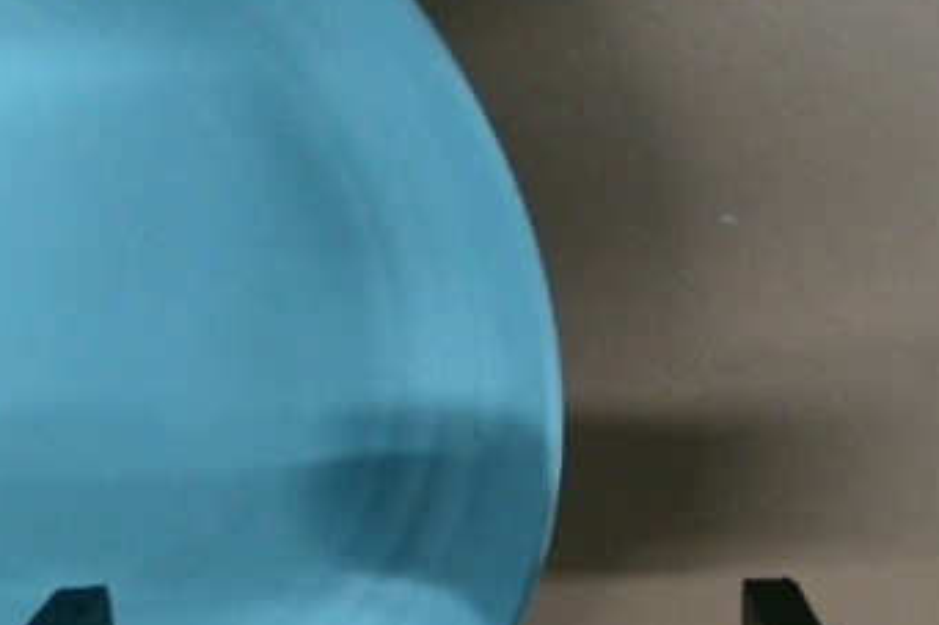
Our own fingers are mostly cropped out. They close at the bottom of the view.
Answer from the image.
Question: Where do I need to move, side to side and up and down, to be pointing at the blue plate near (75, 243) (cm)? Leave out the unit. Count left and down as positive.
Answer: 5.2, -5.5

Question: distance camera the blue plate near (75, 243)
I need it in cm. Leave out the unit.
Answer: 15.6

